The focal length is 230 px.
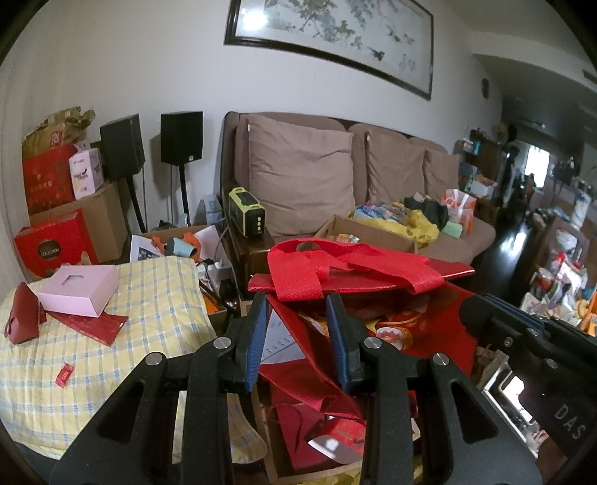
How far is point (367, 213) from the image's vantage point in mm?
984

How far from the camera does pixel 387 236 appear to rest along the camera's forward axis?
2.882ft

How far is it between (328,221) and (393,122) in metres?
1.137

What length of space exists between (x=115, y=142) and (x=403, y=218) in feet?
4.043

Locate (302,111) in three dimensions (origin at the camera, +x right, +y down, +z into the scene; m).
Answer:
(0.035, -0.721, 1.153)

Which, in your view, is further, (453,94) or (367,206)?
(453,94)

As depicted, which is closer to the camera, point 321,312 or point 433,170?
point 321,312

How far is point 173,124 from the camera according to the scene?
747 millimetres

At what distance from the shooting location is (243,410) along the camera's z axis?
29.9cm

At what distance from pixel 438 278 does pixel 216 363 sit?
0.409ft

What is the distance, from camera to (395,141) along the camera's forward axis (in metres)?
1.241

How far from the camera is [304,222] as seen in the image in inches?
37.43

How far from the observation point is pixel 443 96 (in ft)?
5.099

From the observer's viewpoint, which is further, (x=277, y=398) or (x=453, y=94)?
(x=453, y=94)

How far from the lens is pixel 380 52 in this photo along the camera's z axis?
111.4cm

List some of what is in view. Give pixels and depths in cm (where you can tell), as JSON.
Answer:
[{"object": "red bag", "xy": [373, 299], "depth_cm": 13.7}, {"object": "red carton", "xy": [52, 246]}, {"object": "yellow checked cloth", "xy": [149, 306], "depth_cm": 33.2}, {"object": "pink box", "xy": [78, 291]}]

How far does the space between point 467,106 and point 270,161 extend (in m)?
2.607

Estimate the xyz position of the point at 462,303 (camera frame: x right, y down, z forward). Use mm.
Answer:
(93, 35, 102)
